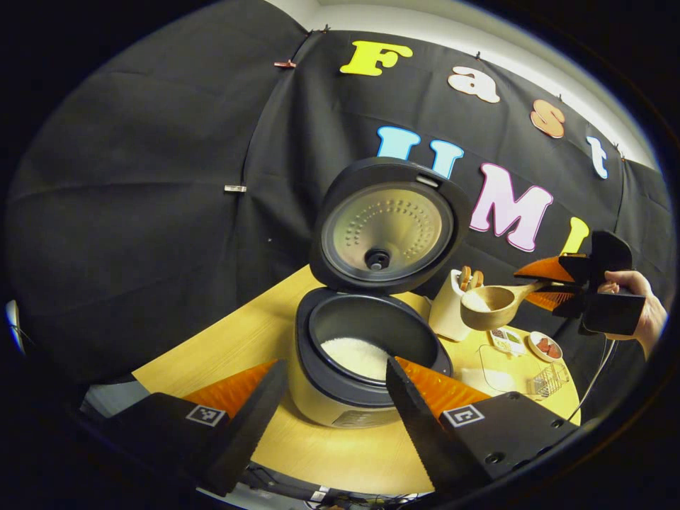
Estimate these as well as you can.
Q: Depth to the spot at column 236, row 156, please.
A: 74.2 cm
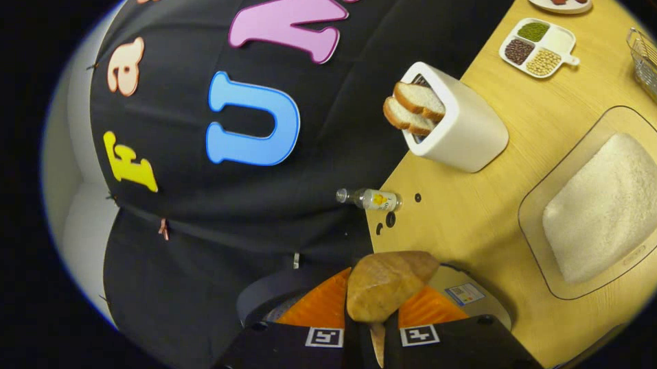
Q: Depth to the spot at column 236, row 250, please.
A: 90.8 cm
